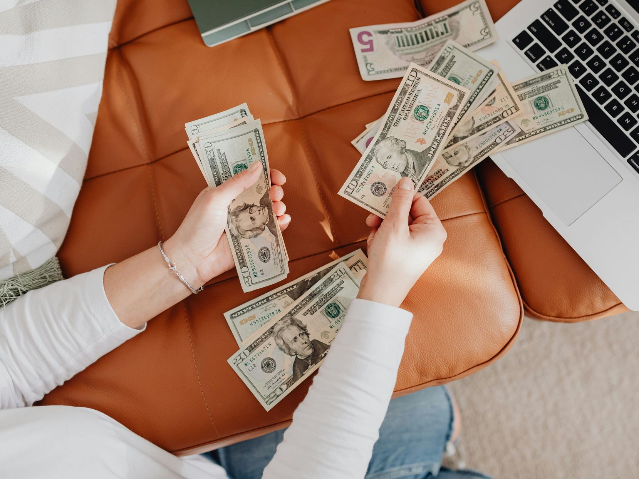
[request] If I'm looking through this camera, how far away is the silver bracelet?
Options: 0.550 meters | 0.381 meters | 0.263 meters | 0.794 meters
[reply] 0.550 meters
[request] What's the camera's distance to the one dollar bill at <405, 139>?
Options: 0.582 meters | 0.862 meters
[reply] 0.582 meters
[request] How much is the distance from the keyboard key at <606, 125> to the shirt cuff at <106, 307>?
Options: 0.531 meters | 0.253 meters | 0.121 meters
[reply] 0.531 meters
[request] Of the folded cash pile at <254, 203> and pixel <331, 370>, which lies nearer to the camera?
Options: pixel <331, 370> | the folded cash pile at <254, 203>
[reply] pixel <331, 370>
